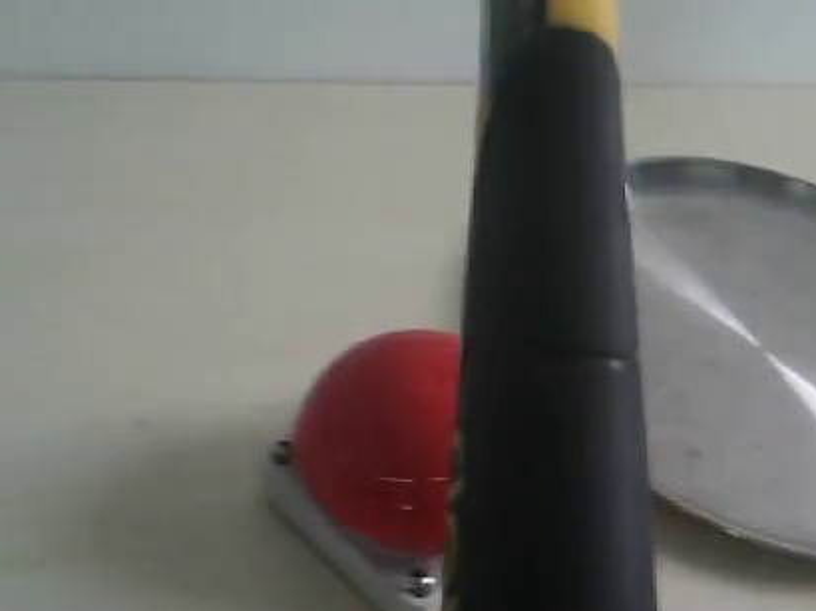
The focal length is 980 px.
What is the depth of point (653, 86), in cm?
62.4
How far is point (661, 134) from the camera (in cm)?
60.5
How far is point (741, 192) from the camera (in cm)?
56.1
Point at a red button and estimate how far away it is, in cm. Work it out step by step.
Position in the image: (373, 432)
Edge pixels: (364, 535), (384, 335)
Apparent size = √((384 - 364)² + (535 - 335)²) = 201 px
True size ≈ 7.1 cm
Depth = focal length × true size / apparent size = 980 × 7.1 / 201 = 34.6 cm
